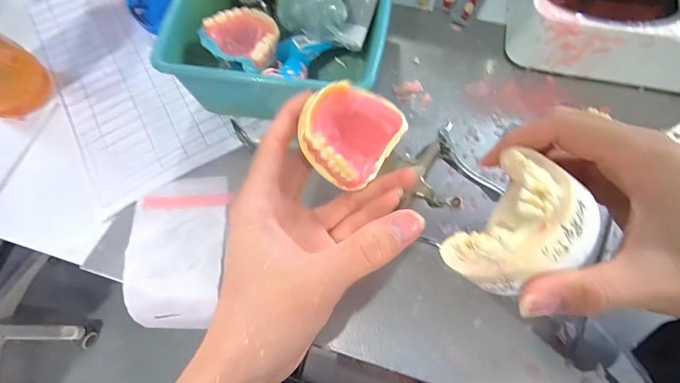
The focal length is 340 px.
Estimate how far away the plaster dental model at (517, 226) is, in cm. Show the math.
Edge pixels: (565, 170), (486, 290)
True size: about 7.2 cm
Size in the image = sqrt((565 - 486)^2 + (290 - 170)^2) = 144 px
Depth = focal length * true size / size in the image = 340 * 7.2 / 144 = 17.0 cm
